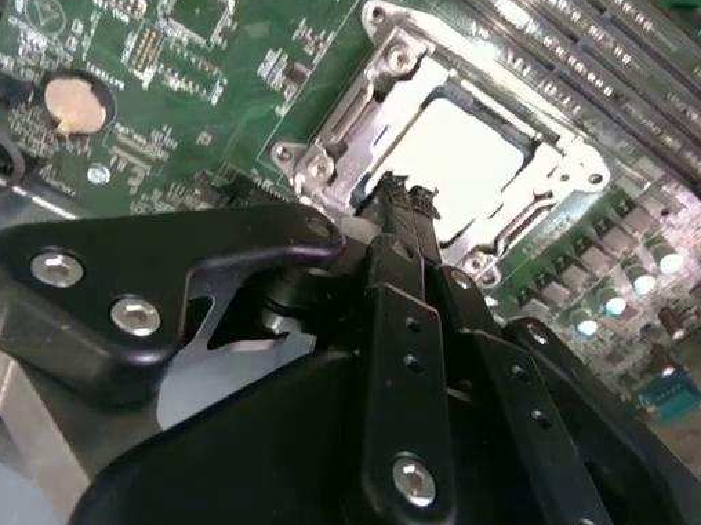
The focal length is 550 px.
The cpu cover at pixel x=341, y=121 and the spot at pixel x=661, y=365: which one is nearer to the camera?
The cpu cover at pixel x=341, y=121 is closer to the camera.
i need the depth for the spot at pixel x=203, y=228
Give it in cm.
Approximately 9.3 centimeters.
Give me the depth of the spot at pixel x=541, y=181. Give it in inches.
Maybe 7.4 inches.
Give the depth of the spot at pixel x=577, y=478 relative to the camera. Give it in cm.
It's roughly 7.4 centimeters from the lens.
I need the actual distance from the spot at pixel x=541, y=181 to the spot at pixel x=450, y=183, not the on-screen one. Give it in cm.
Approximately 3.2 centimeters.
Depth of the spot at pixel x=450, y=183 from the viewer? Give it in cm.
18.5 centimeters or so.
